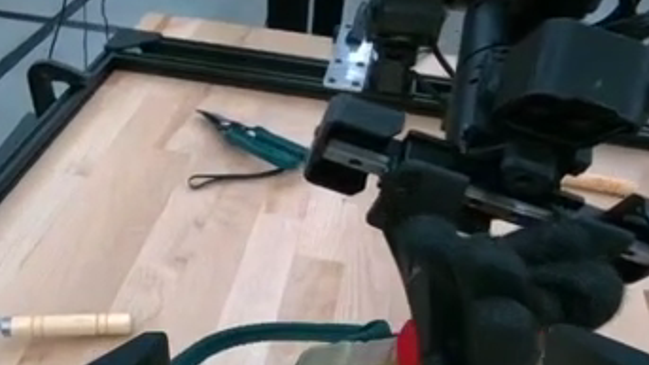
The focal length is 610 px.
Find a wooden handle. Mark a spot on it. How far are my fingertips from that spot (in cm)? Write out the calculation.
Where the fingertips would meet: at (353, 349), depth ~ 11.0 cm
Wooden handle: at (36, 328), depth ~ 48.3 cm
Ahead = object depth - fingertip depth = 48.3 - 11.0 = 37.3 cm
Right of the fingertips ~ -21.5 cm
Down from the fingertips ~ 4.9 cm
Straight-line distance = sqrt(ahead**2 + right**2 + down**2) = sqrt(37.3**2 + (-21.5)**2 + 4.9**2) = 43.3 cm
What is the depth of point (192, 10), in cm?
305.3
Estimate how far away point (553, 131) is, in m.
0.266
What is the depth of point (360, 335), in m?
0.336
